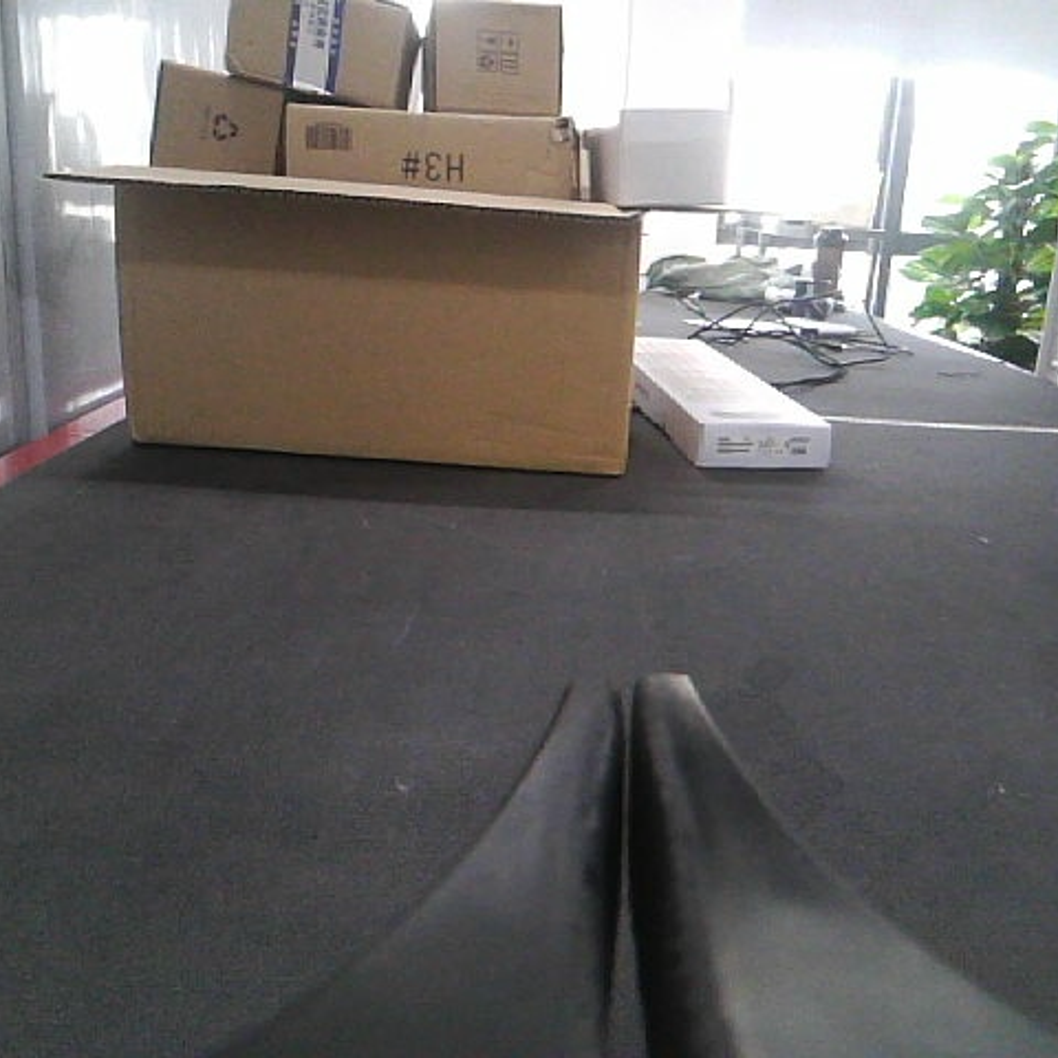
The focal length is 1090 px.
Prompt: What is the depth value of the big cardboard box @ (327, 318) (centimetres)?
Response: 94.5

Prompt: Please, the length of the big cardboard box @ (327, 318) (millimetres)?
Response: 438

